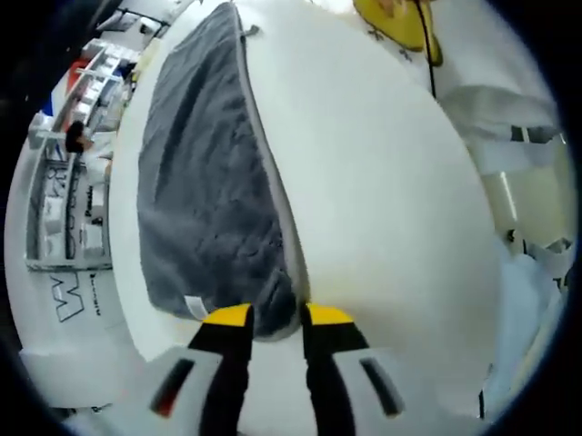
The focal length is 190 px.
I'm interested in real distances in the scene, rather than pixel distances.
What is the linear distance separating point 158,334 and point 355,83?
543 millimetres

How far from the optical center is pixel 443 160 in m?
0.082

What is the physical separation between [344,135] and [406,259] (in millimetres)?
88

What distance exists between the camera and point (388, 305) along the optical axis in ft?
0.321

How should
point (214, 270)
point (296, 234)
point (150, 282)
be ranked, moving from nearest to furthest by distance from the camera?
point (296, 234)
point (214, 270)
point (150, 282)

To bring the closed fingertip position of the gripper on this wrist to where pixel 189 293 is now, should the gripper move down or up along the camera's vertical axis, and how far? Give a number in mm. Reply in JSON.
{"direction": "down", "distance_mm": 38}

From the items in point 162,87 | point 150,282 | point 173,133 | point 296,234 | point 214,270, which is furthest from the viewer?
point 162,87

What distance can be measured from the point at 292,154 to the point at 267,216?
0.050 m

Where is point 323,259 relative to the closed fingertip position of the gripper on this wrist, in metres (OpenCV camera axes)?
(0.026, -0.024, -0.002)

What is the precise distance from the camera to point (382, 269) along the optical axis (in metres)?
0.102

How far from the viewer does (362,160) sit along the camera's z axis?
11.0 cm

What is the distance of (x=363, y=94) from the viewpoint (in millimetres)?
107

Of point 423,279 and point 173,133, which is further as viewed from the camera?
point 173,133

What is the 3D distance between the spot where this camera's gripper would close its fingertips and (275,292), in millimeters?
7

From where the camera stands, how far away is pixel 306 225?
13.0cm

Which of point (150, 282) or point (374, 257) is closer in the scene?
point (374, 257)

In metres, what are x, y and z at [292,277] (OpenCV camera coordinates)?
(0.004, 0.040, 0.126)

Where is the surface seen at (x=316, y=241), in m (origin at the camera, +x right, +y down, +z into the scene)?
(0.020, 0.015, 0.125)

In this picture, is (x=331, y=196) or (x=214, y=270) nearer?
(x=331, y=196)

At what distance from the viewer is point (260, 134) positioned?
15.0cm

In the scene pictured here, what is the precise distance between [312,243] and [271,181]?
5.6 cm

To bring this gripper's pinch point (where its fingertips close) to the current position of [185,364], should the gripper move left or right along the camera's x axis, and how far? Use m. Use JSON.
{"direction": "left", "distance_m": 0.035}

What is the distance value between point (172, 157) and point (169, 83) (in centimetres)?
25.1

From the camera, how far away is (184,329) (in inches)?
8.97

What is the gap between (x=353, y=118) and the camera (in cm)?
11.2

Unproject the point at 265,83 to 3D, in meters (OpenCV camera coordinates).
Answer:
(-0.020, -0.133, 0.153)

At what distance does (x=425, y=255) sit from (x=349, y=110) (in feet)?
0.349
